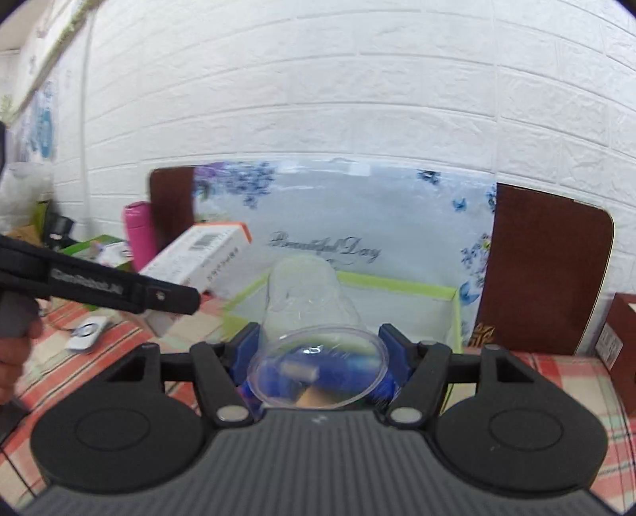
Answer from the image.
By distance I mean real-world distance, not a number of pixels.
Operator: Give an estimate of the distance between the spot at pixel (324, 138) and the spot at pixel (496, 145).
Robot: 24.7 cm
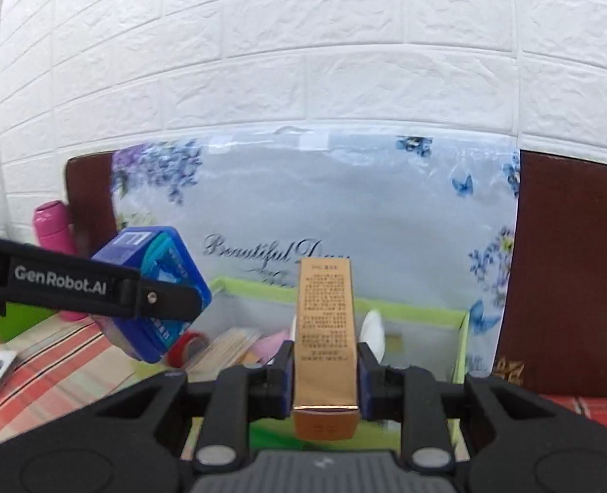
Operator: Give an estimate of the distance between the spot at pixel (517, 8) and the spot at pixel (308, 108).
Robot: 22.9 cm
